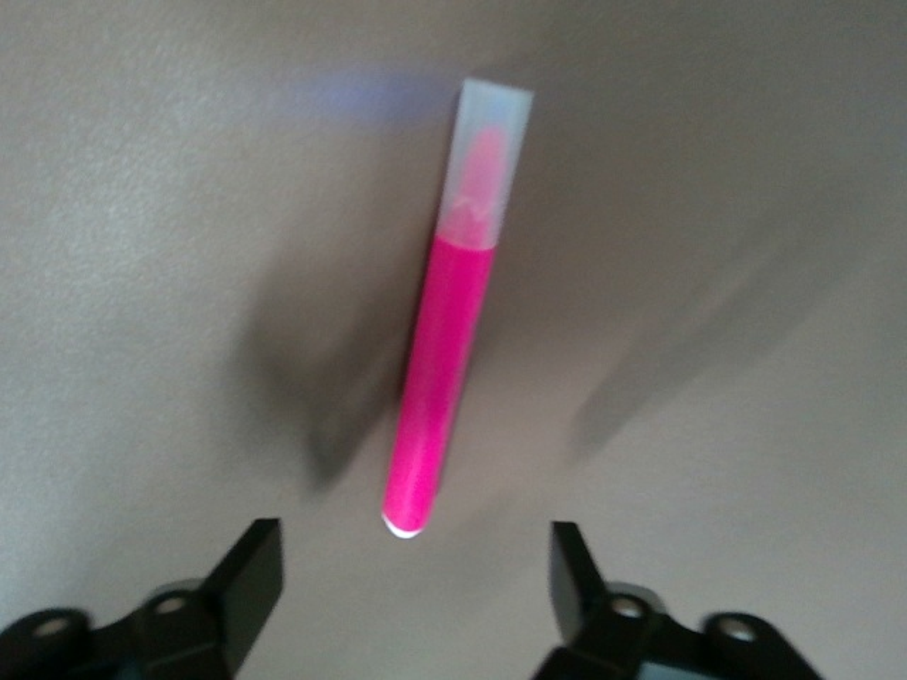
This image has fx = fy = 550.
Describe the move, relative to the hand, that would put the fingertips at the slim magenta-pink marker pen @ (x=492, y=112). My fingers reach the slim magenta-pink marker pen once I move 1.9 centimeters right, 11.5 centimeters up and 2.8 centimeters back.
